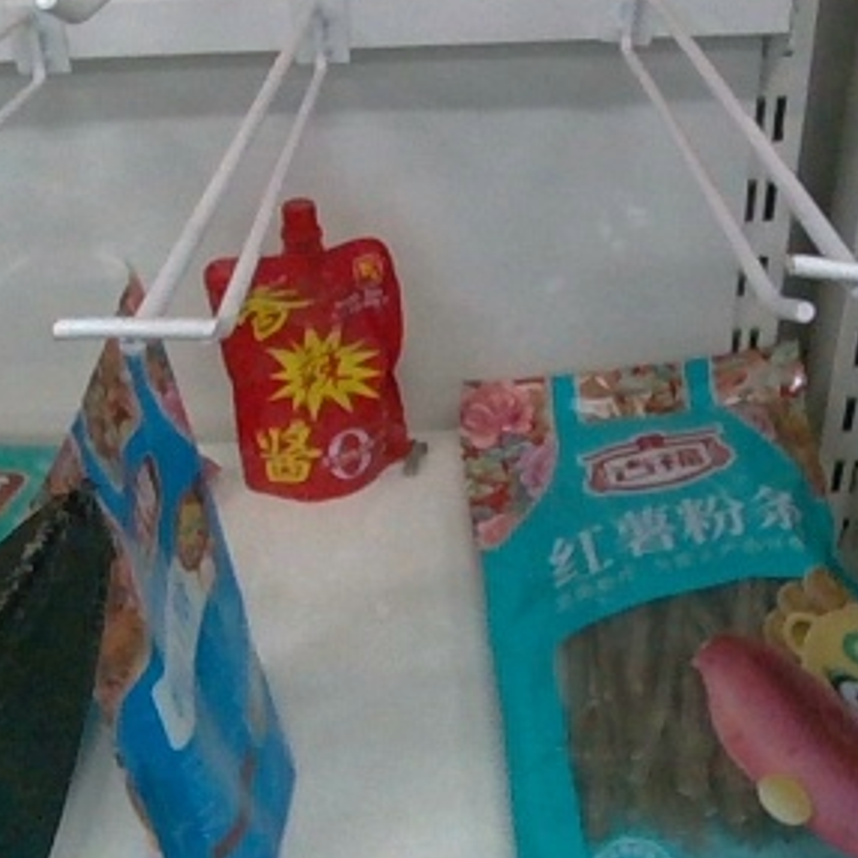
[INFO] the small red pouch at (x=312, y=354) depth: 63.3 centimetres
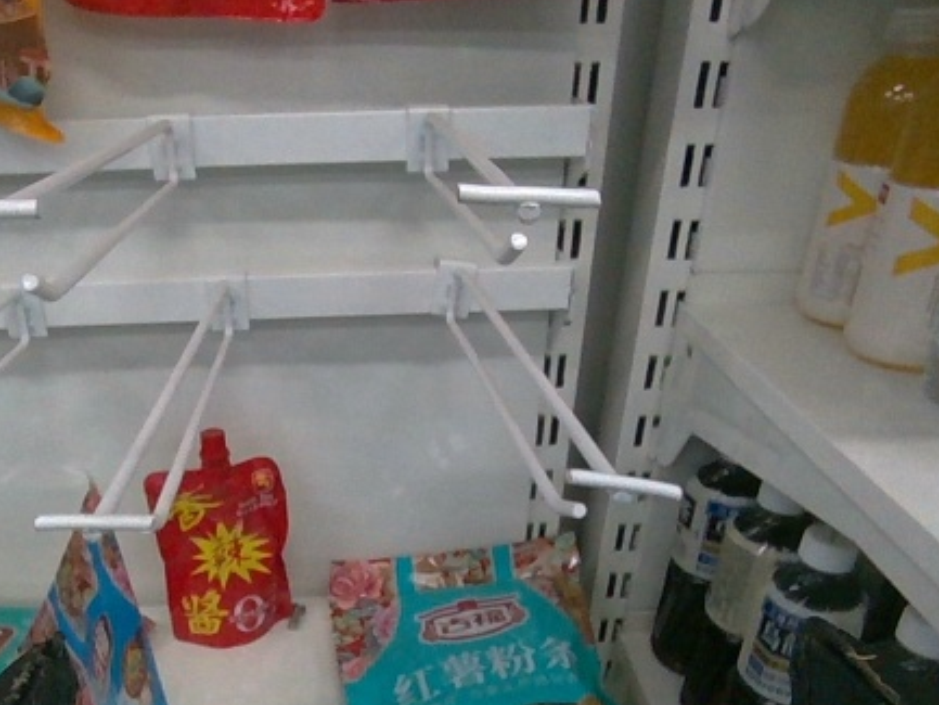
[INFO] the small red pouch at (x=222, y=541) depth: 63.4 centimetres
